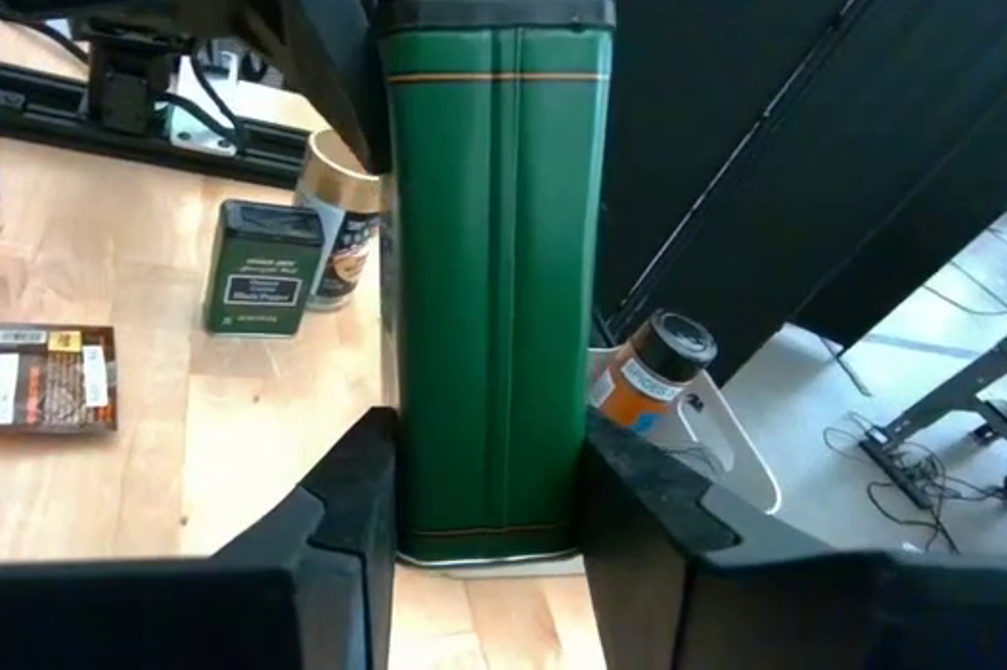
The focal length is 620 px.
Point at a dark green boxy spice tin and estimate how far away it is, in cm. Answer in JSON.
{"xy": [496, 268], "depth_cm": 8.3}
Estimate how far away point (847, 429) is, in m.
2.221
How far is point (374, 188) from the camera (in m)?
0.371
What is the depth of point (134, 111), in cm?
45.9
